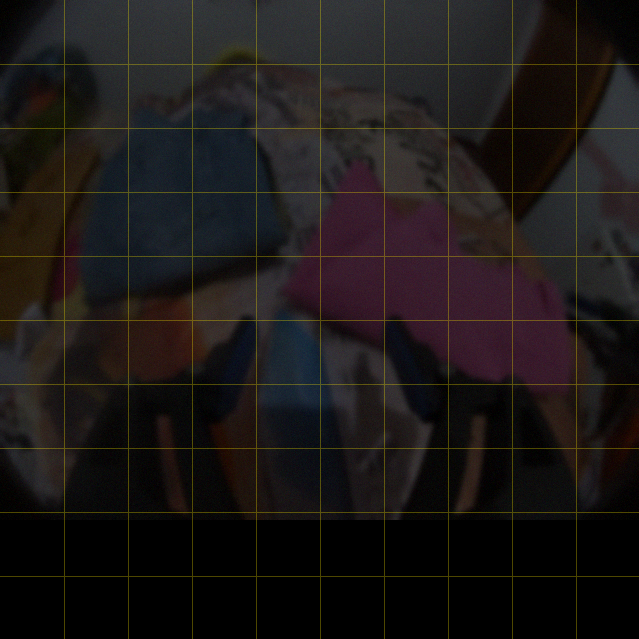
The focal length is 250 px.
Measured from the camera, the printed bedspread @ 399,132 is 38.9 cm away.
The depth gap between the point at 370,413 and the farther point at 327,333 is 3.7 cm.
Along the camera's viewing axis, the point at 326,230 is 19.8 cm out.
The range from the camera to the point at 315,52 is 102.4 cm.
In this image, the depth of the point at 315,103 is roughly 47.4 cm.
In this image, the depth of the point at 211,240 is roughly 19.5 cm.
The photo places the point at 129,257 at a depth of 17.8 cm.
